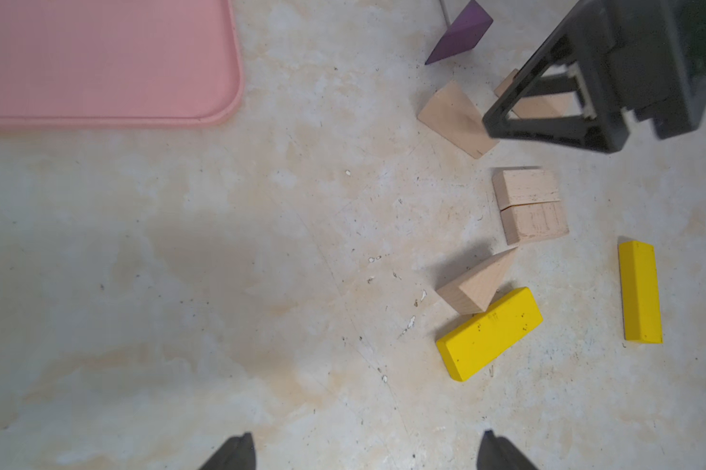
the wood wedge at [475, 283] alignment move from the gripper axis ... Right: 3 inches, down: 1 inch
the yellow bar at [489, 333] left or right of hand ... Right
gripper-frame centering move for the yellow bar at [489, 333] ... Right: 4 inches, down: 3 inches
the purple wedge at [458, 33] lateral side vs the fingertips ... Right
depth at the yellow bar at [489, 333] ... 9 inches
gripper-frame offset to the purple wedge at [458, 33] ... Right: 3 inches, up: 5 inches, forward: 10 inches
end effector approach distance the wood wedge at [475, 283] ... 5 inches
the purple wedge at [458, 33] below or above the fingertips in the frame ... Above
